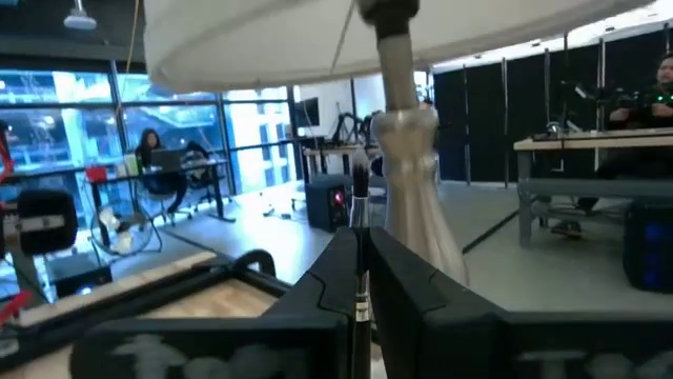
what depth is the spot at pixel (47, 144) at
I'd say 373 cm.
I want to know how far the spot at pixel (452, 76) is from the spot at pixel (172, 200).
I get 403 cm.
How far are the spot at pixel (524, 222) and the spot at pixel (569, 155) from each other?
The distance is about 60 cm.
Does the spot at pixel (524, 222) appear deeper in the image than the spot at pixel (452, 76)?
Nope.
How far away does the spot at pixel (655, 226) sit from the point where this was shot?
184 cm, roughly.
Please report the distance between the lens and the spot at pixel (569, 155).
232 cm, roughly.
